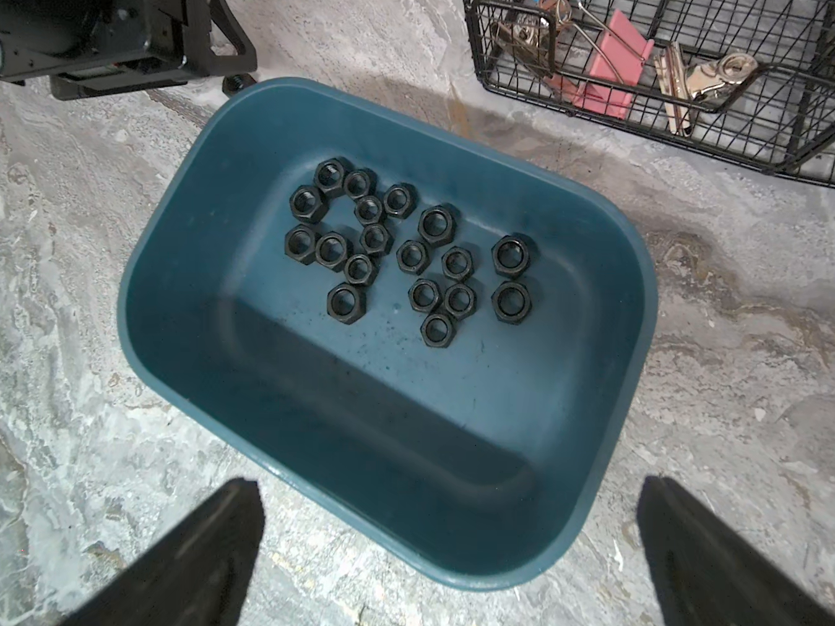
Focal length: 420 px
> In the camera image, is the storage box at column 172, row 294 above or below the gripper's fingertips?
Above
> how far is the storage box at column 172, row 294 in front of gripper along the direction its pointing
14.0 cm
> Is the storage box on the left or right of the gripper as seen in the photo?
Left
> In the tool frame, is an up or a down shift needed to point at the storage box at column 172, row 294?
Down
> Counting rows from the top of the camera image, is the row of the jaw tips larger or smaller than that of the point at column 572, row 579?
Smaller
